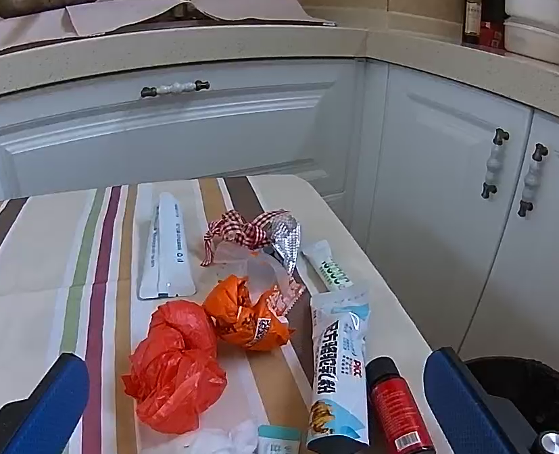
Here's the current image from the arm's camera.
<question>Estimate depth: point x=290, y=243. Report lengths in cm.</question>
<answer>~34.5 cm</answer>
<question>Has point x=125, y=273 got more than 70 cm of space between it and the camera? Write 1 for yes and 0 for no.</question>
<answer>0</answer>
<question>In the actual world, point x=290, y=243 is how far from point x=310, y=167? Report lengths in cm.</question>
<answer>~56.4 cm</answer>
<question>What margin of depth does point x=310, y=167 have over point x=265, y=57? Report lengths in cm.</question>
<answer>~18.7 cm</answer>
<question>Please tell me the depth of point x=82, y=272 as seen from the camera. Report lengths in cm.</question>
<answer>~33.0 cm</answer>
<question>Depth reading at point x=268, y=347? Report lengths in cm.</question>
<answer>~25.5 cm</answer>
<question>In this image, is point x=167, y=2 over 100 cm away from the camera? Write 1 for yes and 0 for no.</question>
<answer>0</answer>
